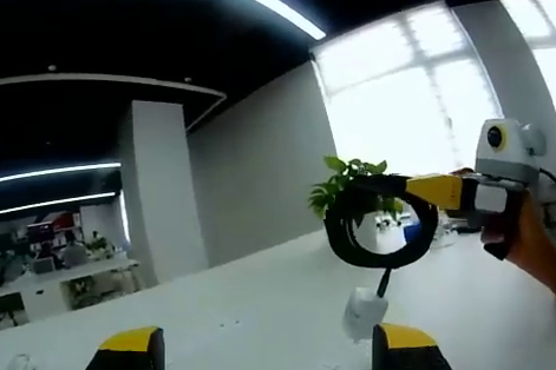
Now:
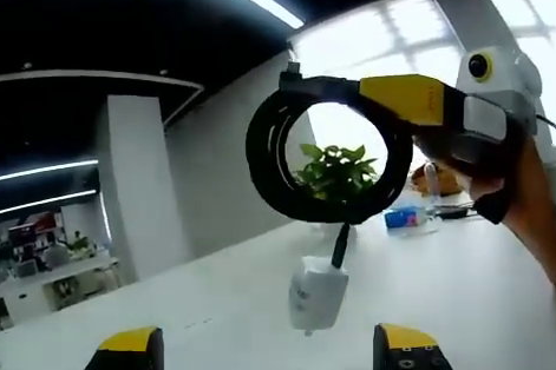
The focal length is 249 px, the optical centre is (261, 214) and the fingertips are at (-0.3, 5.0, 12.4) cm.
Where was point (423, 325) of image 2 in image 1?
[423, 325]
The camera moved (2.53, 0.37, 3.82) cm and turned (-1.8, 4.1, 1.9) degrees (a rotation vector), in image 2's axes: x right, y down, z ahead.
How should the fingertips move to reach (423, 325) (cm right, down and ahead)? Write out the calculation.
Match in image 1: (423, 325)
Lens distortion: too large to triangulate
Estimated depth ≈ 24.6 cm
Right of the camera ≈ 20.7 cm
Down from the camera ≈ 14.2 cm
From the fingertips = (right, down, depth) − fingertips = (20.7, 14.2, 24.6) − (-0.3, 5.0, 12.4) = (21.0, 9.2, 12.2) cm
Would closing now pinch that exact spot? no
